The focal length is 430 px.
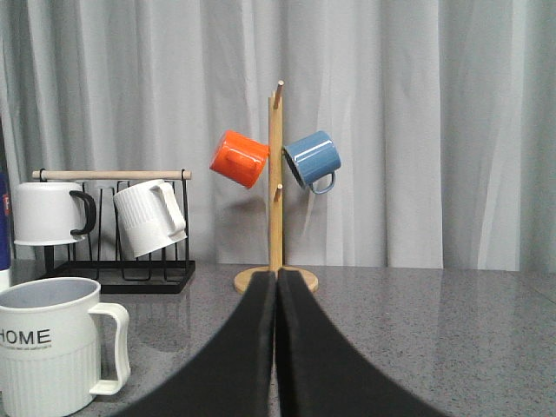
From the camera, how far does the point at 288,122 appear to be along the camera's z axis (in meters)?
0.763

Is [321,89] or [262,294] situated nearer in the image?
[262,294]

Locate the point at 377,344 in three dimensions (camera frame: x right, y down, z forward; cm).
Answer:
(11.5, 16.4, 48.2)

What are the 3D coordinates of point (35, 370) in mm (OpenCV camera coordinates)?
(-187, 134, 336)

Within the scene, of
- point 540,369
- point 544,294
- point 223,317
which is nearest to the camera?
point 540,369

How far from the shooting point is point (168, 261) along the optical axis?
0.765m

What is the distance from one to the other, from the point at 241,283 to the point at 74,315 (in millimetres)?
326

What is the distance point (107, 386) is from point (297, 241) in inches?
18.21

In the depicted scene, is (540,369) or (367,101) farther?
(367,101)

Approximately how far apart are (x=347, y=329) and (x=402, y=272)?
253 millimetres

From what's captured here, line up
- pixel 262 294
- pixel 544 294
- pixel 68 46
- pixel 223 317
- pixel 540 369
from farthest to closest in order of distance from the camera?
pixel 68 46, pixel 544 294, pixel 223 317, pixel 540 369, pixel 262 294

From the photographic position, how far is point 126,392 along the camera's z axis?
392 millimetres

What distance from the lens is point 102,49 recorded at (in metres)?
0.793

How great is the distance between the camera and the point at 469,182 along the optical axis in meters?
0.734

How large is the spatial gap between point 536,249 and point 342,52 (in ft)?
1.584

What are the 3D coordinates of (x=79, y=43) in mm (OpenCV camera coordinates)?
(-351, -279, 775)

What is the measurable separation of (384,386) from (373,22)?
0.759 meters

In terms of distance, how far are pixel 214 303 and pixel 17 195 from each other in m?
0.315

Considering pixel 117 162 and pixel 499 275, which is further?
pixel 117 162

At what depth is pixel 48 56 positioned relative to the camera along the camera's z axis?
805 millimetres

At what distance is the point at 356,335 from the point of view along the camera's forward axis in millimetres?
504

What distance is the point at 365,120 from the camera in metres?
0.757

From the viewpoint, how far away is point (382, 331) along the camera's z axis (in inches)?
20.27
